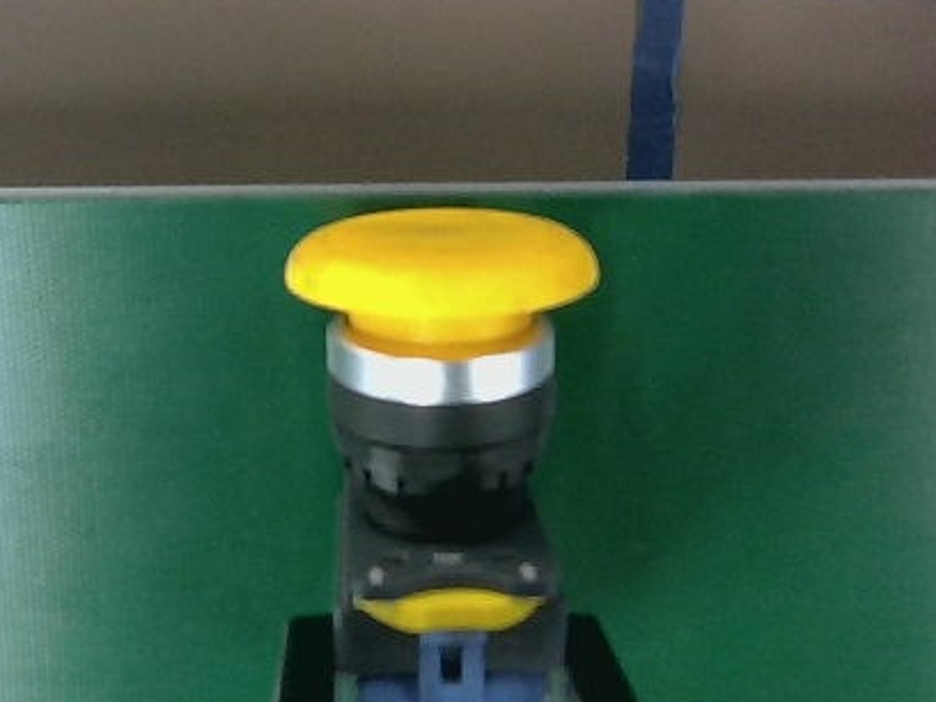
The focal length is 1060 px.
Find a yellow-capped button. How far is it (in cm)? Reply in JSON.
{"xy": [446, 283], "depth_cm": 13.4}
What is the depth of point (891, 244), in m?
0.158
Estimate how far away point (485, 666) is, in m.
0.138
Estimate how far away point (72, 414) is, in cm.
16.0
